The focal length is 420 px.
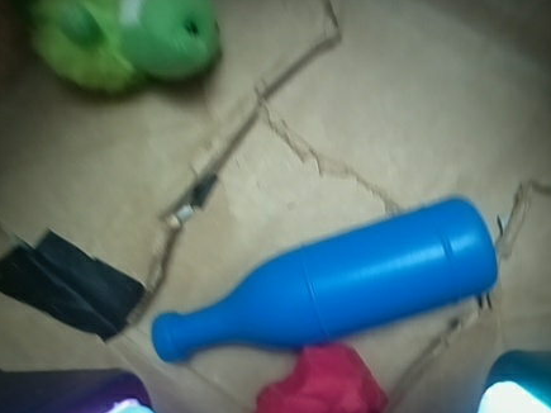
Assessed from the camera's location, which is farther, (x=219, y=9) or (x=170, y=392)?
(x=219, y=9)

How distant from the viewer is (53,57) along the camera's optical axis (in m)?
0.144

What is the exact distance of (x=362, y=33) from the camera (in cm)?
16.2

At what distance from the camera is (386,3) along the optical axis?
16.2 centimetres

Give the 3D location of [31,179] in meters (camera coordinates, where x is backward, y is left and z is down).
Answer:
(-0.165, 0.095, -0.011)

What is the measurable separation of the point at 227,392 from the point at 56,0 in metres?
0.143

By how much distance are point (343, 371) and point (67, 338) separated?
0.099 meters

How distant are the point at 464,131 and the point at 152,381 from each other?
0.146 m

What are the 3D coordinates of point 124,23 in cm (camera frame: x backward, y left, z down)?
(-13.8, 4.8, -5.9)

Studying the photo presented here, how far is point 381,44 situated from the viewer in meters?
0.160

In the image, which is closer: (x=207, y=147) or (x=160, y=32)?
(x=160, y=32)

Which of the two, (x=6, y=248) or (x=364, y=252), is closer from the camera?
(x=364, y=252)

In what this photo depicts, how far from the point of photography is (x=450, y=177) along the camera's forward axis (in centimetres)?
15.0

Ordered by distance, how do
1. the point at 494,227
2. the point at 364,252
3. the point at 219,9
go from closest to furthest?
the point at 364,252
the point at 494,227
the point at 219,9

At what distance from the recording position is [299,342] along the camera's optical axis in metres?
0.128

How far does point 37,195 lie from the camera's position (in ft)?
0.537

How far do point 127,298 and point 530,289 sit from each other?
145 millimetres

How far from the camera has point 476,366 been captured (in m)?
0.136

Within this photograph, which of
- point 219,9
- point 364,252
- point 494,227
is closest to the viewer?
point 364,252

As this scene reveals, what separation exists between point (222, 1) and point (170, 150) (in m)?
0.062

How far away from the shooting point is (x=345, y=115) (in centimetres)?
15.8

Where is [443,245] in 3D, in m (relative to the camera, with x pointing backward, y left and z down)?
(-0.117, -0.048, 0.011)

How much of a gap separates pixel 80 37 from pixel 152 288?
0.087 m
